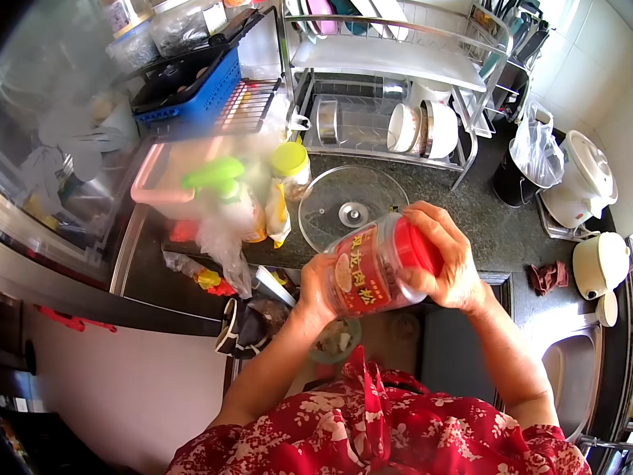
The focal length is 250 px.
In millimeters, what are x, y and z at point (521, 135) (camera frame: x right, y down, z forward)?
(463, -240, 396)

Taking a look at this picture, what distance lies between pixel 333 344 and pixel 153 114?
989mm

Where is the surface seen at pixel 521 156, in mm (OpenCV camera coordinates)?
(476, -195, 420)

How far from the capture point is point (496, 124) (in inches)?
22.31

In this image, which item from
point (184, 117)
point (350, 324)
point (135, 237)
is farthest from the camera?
point (350, 324)

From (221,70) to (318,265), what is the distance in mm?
430

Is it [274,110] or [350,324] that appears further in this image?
[350,324]

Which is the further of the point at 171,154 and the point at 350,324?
the point at 350,324

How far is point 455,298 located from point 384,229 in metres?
0.113

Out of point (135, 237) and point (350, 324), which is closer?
point (135, 237)

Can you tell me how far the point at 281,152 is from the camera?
0.455 m

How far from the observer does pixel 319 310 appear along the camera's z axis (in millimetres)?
348

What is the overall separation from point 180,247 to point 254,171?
0.271m

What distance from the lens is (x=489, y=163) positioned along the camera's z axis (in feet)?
1.907

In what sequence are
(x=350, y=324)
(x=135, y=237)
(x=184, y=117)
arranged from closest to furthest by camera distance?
(x=184, y=117) → (x=135, y=237) → (x=350, y=324)

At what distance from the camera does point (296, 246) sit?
0.530 meters

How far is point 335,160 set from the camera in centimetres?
60.6

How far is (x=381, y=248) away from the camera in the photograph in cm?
27.8

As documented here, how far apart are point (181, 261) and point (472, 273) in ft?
2.355

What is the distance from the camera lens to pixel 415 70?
0.371 meters

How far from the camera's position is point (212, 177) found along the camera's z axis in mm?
359

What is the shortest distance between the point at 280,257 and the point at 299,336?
0.219 m

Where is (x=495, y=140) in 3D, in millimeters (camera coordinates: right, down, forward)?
(534, -298, 574)
